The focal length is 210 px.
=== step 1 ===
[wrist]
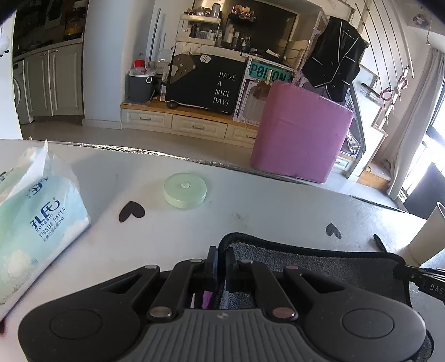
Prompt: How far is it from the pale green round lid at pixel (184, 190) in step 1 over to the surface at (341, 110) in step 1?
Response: ~164.0 cm

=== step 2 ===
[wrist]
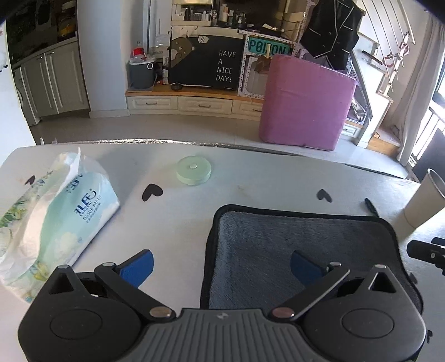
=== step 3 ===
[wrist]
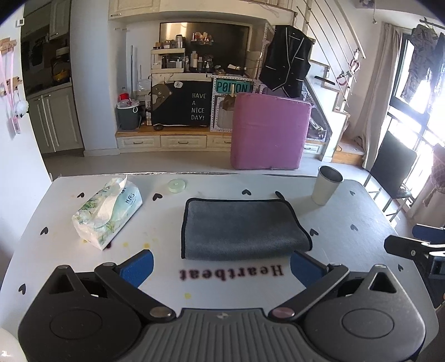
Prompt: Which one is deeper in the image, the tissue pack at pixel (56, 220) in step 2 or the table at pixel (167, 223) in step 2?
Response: The table

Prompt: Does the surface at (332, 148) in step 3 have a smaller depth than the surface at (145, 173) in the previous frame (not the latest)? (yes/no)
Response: No

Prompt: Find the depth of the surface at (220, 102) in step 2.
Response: ~165.2 cm

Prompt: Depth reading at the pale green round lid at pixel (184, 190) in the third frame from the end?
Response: ~23.1 cm

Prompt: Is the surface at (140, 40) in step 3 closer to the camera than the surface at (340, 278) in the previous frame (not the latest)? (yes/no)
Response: No

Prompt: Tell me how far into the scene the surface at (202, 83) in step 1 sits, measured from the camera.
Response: ~151.3 cm

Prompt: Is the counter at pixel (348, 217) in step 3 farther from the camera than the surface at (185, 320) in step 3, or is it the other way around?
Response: The counter at pixel (348, 217) in step 3

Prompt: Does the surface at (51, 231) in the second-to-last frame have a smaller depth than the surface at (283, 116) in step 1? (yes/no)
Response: Yes

